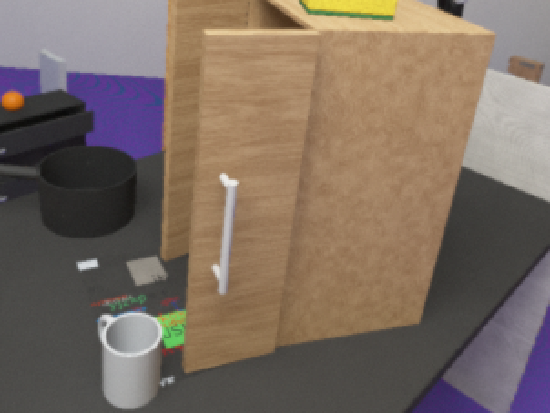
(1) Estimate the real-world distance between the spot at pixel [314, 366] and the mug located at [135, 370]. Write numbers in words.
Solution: twenty-five centimetres
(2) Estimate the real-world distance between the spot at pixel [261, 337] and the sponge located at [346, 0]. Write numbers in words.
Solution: forty-five centimetres
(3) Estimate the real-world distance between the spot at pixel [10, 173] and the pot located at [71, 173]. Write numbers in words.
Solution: fourteen centimetres
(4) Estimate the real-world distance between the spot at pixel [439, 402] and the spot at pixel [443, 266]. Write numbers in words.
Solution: seventy-one centimetres
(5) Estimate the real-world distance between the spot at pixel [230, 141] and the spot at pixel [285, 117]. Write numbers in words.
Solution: seven centimetres
